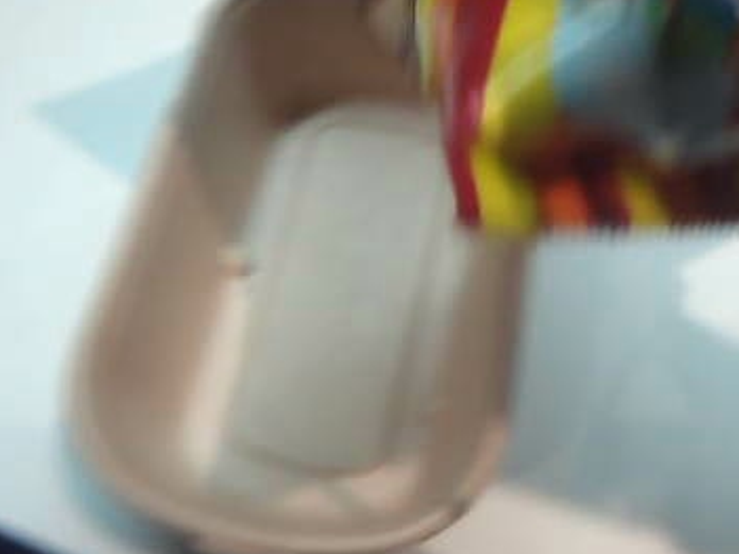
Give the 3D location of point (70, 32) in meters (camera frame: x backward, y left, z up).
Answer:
(-0.364, 0.109, 0.090)

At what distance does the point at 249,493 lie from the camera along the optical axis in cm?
28.3

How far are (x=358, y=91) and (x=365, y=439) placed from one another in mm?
125

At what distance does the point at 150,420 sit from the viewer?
0.930 ft

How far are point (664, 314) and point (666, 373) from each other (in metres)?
0.02

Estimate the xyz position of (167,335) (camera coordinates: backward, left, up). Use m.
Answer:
(-0.291, 0.060, -0.018)

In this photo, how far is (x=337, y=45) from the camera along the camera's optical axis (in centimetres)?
32.3

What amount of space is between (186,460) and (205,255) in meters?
0.06

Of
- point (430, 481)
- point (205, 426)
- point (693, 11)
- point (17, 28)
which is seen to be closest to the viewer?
point (693, 11)

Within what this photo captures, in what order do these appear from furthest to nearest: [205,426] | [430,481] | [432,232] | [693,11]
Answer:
1. [432,232]
2. [205,426]
3. [430,481]
4. [693,11]

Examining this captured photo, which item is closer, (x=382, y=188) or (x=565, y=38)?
(x=565, y=38)

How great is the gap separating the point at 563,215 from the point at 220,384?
0.19 metres

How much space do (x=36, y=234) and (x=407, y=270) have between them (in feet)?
0.41

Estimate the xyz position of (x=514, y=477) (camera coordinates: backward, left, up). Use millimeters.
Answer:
(-285, -44, -60)

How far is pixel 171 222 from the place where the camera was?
28.6 centimetres

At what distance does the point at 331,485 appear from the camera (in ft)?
0.92

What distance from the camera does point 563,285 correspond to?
12.27 inches

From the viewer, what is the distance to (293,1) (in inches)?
12.15

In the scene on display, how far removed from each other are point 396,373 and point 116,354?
0.08 m

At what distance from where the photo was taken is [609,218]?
0.438 feet

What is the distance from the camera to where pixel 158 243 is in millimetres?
279

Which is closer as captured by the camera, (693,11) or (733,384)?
(693,11)

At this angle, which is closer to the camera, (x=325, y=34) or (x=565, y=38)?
(x=565, y=38)
